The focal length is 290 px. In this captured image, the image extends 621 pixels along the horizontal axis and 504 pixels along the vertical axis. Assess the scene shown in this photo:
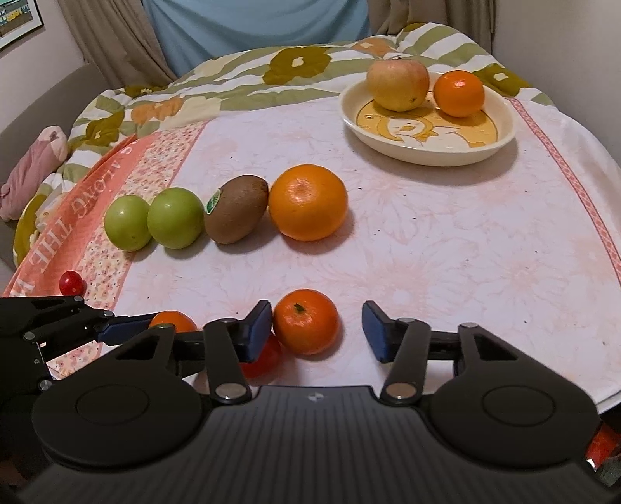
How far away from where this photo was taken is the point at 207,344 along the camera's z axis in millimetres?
80

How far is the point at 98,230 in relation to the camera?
0.968 ft

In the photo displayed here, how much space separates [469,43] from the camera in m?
0.777

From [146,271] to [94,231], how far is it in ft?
0.485

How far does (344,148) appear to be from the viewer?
0.944ft

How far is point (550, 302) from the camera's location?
149 mm

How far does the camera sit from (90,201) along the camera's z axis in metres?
0.320

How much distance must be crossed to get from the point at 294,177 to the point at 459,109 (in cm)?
20.6

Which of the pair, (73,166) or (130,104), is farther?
(130,104)

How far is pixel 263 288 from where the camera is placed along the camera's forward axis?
20.3cm

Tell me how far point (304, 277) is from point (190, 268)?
0.100 metres

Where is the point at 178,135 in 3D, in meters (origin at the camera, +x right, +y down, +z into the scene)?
(-0.214, -0.165, 0.400)

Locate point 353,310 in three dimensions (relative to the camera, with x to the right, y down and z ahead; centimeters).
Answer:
(2.5, 4.5, 18.1)

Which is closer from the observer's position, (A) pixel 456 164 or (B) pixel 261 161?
(A) pixel 456 164

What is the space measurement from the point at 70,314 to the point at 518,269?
306 mm

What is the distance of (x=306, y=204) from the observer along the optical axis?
0.194m

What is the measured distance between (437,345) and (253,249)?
0.168 meters

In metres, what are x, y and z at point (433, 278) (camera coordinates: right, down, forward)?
(0.080, 0.026, 0.183)

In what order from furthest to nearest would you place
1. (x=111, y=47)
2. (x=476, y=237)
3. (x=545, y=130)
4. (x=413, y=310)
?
(x=111, y=47) → (x=545, y=130) → (x=476, y=237) → (x=413, y=310)

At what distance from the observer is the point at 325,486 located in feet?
0.106

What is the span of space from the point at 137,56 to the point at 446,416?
1775 millimetres

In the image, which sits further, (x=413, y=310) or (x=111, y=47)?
(x=111, y=47)

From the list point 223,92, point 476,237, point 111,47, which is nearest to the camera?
point 476,237
